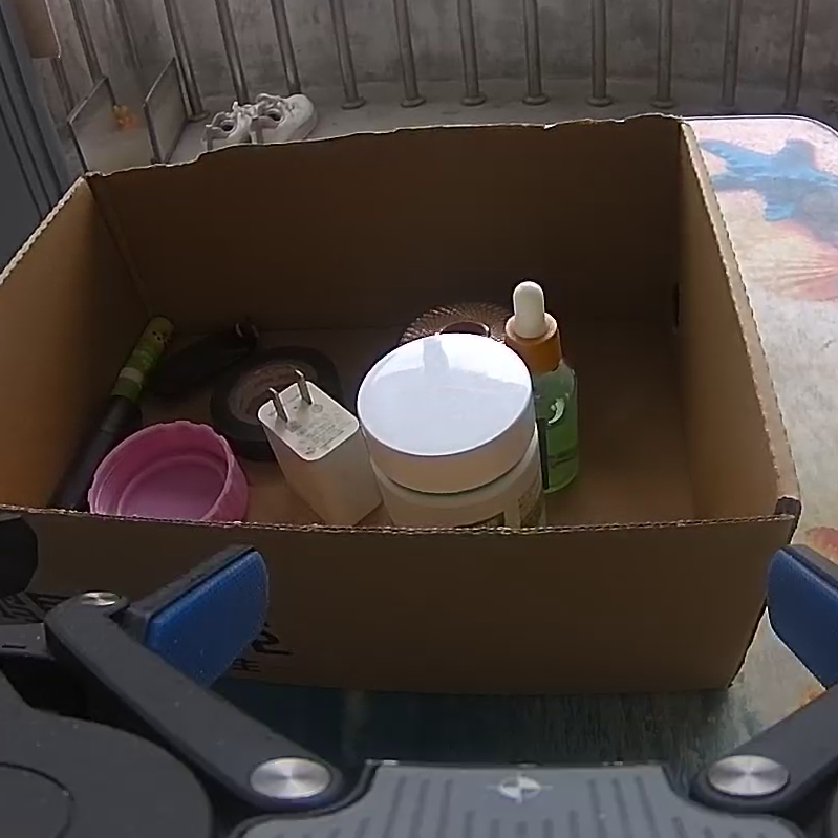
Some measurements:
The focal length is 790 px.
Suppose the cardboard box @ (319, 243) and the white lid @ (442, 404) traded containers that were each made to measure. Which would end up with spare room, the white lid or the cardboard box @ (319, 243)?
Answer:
the white lid
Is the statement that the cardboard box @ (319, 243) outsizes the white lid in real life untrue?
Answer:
no
